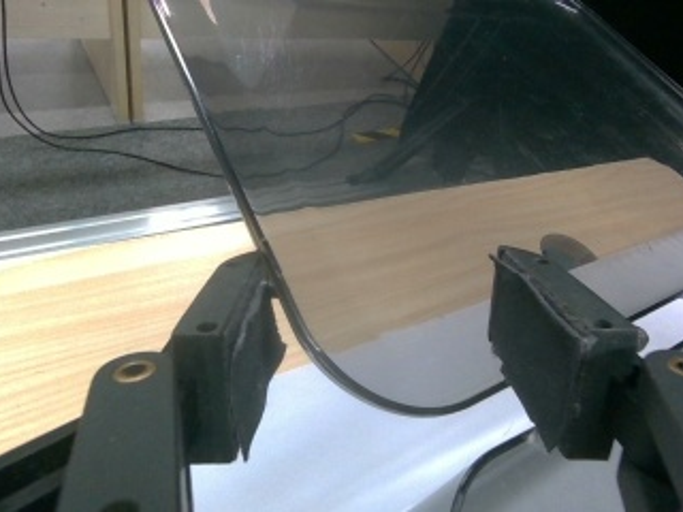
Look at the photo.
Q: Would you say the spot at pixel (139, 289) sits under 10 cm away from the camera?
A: No
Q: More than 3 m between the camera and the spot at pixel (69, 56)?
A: No
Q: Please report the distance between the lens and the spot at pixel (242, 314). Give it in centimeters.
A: 7.8 cm
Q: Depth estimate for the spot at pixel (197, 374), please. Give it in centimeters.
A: 7.1 cm
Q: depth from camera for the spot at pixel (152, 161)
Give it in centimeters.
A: 122.1 cm
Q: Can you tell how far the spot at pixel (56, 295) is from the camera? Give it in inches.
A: 7.9 in
